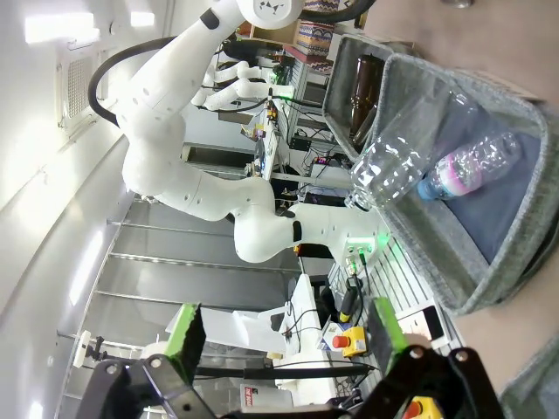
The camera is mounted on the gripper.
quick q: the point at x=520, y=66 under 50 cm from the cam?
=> Yes.
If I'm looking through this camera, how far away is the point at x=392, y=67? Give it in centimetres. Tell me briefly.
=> Relative to the camera, the point at x=392, y=67 sits at a depth of 37.9 cm.
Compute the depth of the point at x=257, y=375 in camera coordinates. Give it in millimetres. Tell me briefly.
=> The point at x=257, y=375 appears at a camera distance of 553 mm.
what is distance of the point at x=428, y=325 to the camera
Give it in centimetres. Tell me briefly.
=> The point at x=428, y=325 appears at a camera distance of 55.1 cm.
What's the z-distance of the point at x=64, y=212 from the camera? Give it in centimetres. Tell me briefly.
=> From the viewpoint of this photo, the point at x=64, y=212 is 232.3 cm away.
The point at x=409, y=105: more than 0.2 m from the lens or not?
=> Yes.
